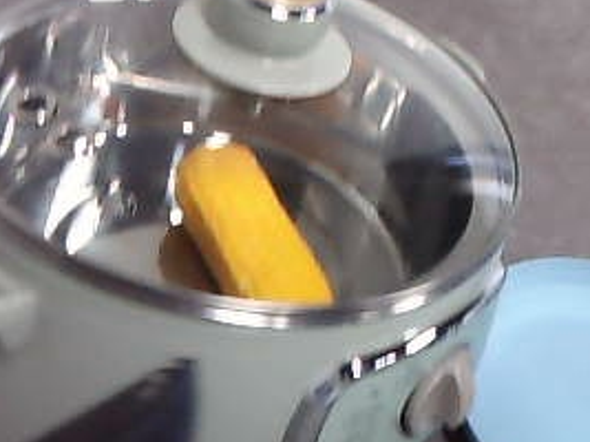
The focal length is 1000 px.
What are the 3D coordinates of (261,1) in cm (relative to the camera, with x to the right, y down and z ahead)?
(-1.2, -8.1, 37.4)

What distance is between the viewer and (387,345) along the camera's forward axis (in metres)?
0.361

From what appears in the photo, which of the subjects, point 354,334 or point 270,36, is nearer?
point 354,334

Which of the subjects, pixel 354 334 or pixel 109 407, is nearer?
pixel 109 407

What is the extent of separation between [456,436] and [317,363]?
165 mm

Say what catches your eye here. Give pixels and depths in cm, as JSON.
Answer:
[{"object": "steamer", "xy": [182, 250], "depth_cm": 49.7}, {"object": "yellow-orange corn", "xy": [257, 222], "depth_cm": 45.9}]

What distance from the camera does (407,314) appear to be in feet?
1.188

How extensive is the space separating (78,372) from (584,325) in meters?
0.309

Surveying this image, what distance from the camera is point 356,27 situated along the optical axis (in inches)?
19.56

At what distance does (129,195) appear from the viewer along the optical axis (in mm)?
496

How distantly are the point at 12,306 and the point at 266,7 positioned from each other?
5.31 inches

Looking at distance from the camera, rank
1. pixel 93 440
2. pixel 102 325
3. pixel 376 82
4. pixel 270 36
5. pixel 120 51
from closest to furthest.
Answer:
pixel 93 440 → pixel 102 325 → pixel 270 36 → pixel 120 51 → pixel 376 82

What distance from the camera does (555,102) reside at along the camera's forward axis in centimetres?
75.0

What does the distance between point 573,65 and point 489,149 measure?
37.9 centimetres

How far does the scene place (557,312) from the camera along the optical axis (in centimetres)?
55.9

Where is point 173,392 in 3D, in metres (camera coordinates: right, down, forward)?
(-0.014, 0.020, 0.124)

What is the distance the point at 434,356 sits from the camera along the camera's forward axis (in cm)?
38.1

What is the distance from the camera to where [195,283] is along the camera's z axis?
18.83 inches
